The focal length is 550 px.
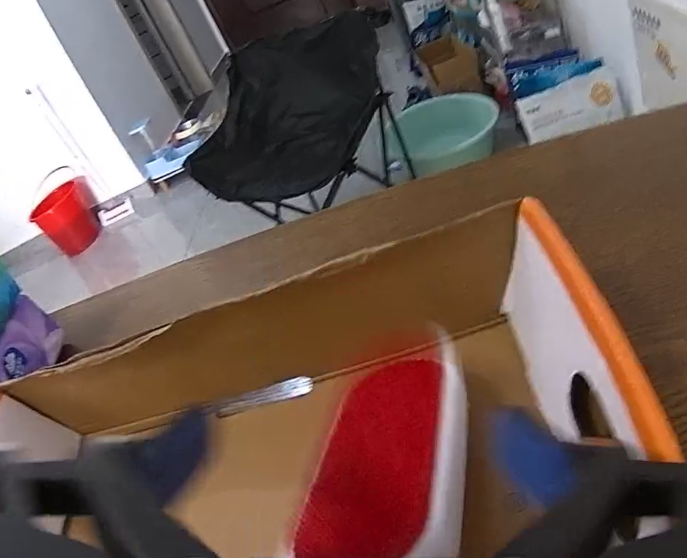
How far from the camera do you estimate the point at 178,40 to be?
3.51 meters

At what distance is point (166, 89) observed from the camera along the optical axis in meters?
3.17

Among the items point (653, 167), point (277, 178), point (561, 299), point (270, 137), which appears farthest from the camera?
point (270, 137)

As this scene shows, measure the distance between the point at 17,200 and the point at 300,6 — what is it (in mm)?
2736

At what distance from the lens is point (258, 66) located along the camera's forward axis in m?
1.50

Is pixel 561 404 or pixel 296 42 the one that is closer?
pixel 561 404

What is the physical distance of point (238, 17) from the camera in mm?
4143

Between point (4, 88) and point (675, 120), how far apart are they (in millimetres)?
2839

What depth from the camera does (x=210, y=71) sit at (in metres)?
3.94

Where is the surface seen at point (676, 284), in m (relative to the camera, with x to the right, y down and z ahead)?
(0.172, 0.003, 0.245)

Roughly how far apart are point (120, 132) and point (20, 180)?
2.159 ft

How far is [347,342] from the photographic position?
277mm

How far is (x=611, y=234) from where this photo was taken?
0.948 feet

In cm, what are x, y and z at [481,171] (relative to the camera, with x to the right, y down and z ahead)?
(10.0, -7.9, 38.5)

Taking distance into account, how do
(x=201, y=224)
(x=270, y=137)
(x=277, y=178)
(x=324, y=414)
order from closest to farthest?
(x=324, y=414)
(x=277, y=178)
(x=270, y=137)
(x=201, y=224)

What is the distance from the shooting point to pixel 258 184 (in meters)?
1.37

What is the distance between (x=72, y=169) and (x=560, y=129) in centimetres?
233.5

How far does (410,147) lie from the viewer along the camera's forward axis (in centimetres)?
177.0

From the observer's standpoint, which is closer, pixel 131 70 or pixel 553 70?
pixel 553 70

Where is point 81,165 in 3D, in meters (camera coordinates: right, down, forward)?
(-1.352, -0.585, 2.542)

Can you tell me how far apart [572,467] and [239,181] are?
1397 mm

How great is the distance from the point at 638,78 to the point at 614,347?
4.394 feet

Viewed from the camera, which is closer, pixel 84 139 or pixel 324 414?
pixel 324 414
